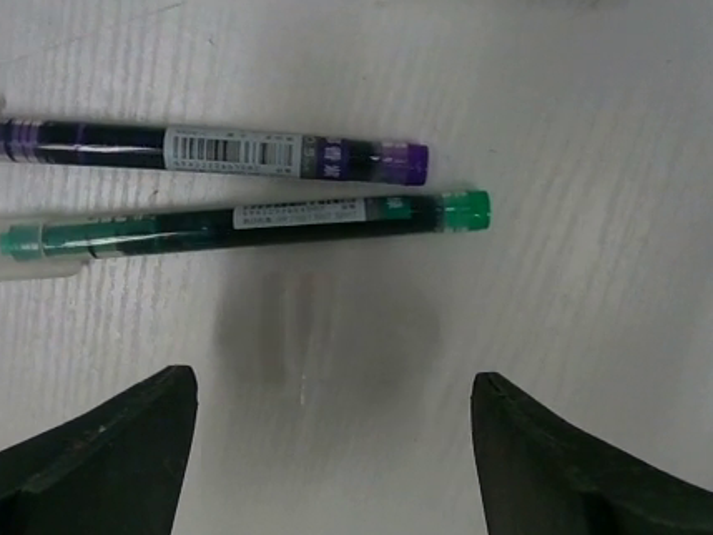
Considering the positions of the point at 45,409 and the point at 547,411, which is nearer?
the point at 547,411

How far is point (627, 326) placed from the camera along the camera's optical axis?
165 millimetres

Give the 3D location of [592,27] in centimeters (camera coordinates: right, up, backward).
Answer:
(5.2, 5.3, -14.5)

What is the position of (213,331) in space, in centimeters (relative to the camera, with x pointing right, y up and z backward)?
(-3.6, -1.6, -16.2)

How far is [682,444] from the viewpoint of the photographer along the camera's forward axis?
175mm

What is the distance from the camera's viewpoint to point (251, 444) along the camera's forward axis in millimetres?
171

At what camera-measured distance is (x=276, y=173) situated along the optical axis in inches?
5.72

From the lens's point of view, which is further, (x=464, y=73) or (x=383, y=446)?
(x=383, y=446)

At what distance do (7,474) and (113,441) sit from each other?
0.060 feet

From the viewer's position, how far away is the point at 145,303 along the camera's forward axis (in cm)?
15.9

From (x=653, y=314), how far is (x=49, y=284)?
0.151 meters

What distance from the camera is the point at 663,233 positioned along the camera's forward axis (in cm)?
15.9

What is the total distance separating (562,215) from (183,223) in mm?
89

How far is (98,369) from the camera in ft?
0.538

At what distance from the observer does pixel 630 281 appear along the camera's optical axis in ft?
0.531

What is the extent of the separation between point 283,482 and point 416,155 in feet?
0.310

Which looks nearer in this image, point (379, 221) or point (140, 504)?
point (140, 504)
